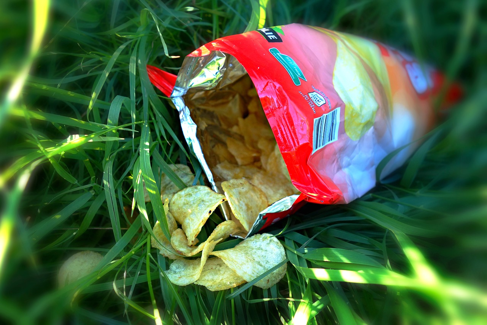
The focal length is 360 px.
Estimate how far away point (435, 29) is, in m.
0.335
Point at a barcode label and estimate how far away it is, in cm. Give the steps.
Location: (325, 129)
Endpoints: (311, 154), (338, 107)
Size in the image = sqrt((338 - 311)**2 + (154 - 107)**2) = 54 px
True size ~ 3.8 cm
Distance from the camera = focal length * true size / size in the image = 360 * 3.8 / 54 = 25.3 cm
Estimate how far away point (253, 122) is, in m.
0.345
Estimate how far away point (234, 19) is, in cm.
35.2
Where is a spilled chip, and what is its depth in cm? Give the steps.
Location: (256, 259)
Endpoints: (211, 253), (286, 264)
Size in the image = sqrt((286 - 211)**2 + (264 - 253)**2) = 76 px
True size ~ 5.5 cm
Distance from the camera = focal length * true size / size in the image = 360 * 5.5 / 76 = 26.1 cm
